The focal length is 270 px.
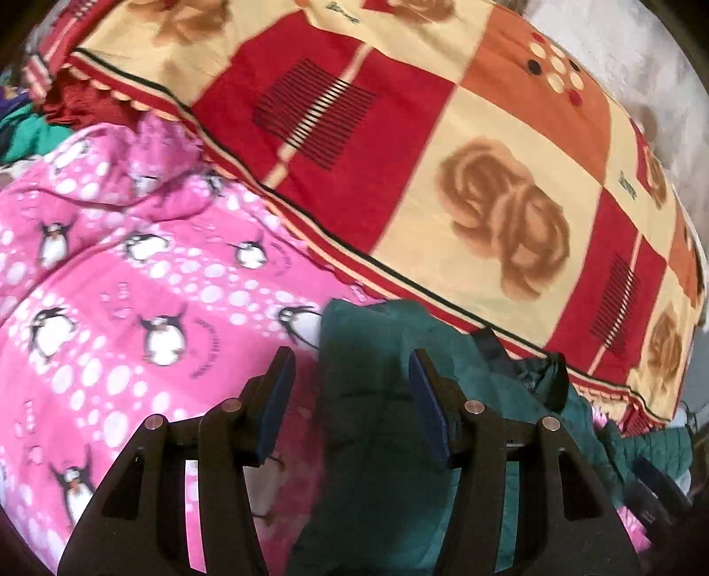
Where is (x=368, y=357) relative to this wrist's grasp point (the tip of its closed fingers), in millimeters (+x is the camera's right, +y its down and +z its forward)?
(11, 7, 35)

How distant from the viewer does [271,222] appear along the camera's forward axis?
0.290 metres

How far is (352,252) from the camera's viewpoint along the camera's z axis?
299 millimetres

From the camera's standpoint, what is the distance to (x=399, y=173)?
11.35 inches

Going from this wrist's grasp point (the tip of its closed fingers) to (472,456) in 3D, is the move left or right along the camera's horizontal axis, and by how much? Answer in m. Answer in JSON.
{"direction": "right", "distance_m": 0.032}

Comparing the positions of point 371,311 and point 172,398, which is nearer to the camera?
point 172,398

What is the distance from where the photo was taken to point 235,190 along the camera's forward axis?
29.0cm

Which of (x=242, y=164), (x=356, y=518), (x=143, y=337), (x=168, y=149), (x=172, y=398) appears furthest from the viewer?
(x=242, y=164)

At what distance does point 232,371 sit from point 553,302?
1.230 feet

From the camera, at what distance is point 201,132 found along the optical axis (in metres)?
0.224

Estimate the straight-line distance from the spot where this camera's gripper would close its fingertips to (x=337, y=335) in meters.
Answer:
0.048

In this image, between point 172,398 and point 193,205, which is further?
point 193,205

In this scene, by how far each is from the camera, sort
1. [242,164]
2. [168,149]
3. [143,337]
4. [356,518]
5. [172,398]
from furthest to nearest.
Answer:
[242,164] → [168,149] → [143,337] → [172,398] → [356,518]

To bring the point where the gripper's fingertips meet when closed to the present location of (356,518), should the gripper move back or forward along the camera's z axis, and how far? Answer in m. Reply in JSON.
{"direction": "back", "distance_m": 0.029}

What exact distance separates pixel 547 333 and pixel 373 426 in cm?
30.4

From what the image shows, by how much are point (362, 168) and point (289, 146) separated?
0.085 m

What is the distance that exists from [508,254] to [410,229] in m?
0.127

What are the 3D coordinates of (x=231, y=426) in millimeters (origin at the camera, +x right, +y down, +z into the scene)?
(-34, 39, 65)

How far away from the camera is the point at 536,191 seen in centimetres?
27.6

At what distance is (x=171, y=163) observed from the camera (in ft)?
0.720

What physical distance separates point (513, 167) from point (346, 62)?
0.259 metres

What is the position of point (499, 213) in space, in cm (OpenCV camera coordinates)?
(17.8, -9.2, 28.6)

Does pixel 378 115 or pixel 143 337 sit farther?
pixel 378 115

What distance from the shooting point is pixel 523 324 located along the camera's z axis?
11.87 inches

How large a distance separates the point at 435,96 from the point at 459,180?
0.398 ft

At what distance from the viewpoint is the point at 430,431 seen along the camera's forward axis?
7.8cm

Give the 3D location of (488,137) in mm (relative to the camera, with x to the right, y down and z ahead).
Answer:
(176, -195, 276)
